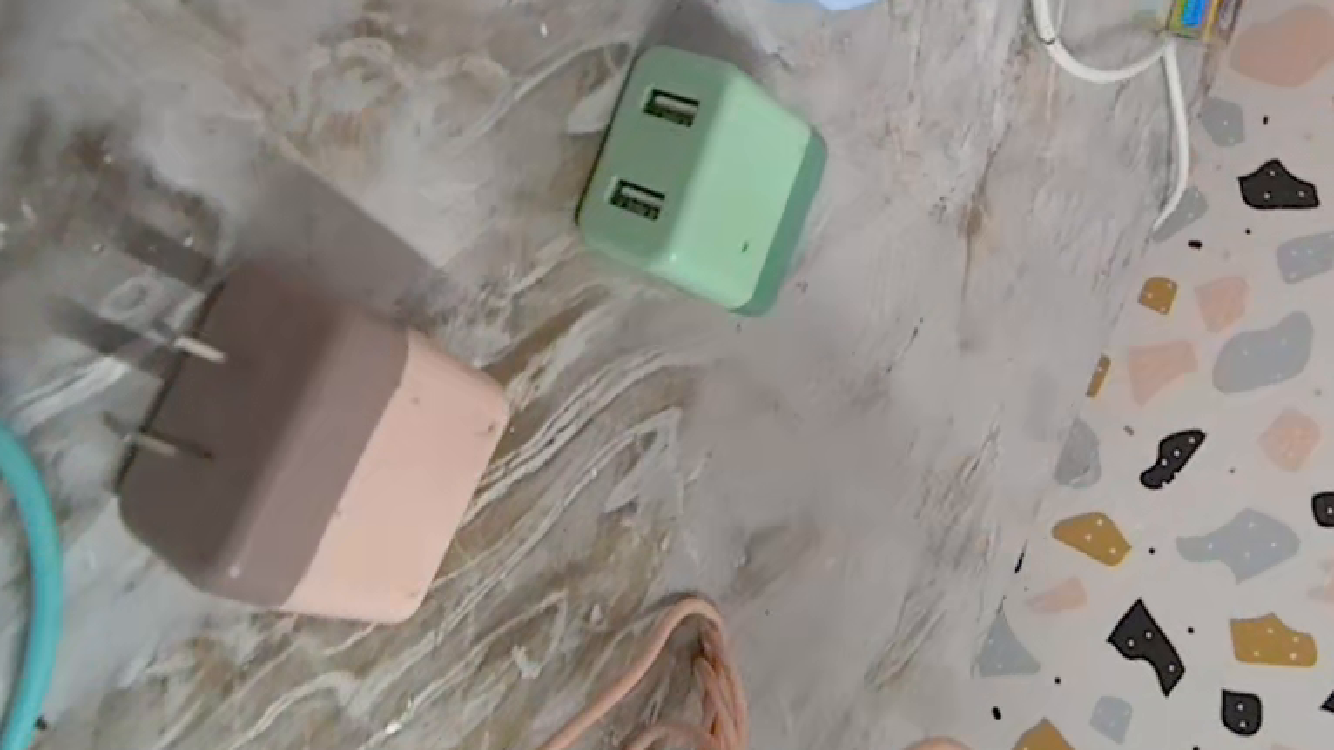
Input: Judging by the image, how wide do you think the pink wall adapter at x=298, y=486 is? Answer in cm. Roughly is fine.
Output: 5 cm.
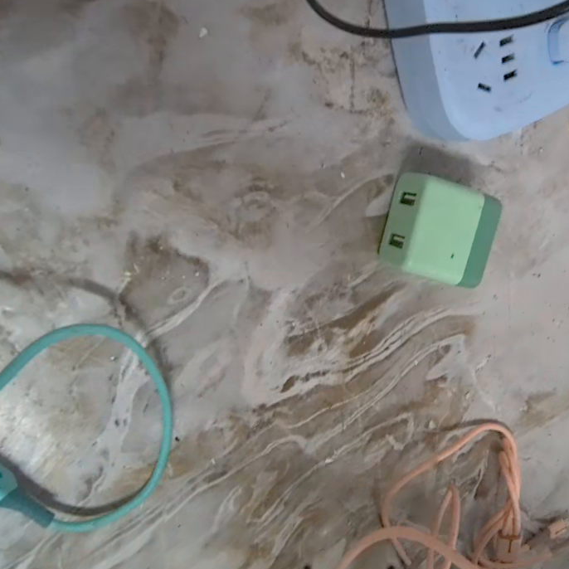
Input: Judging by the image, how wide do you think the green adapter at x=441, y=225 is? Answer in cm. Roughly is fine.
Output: 5 cm.
